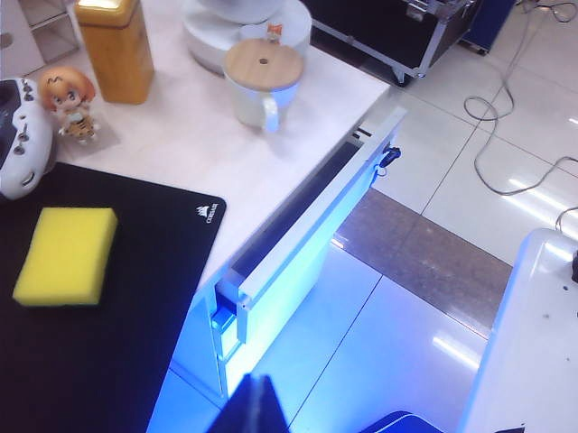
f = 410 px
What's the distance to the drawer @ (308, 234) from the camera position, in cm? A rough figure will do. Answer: Approximately 51cm.
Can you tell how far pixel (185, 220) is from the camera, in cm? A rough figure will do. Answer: Approximately 47cm.
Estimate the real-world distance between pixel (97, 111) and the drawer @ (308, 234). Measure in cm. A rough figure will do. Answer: Approximately 33cm.
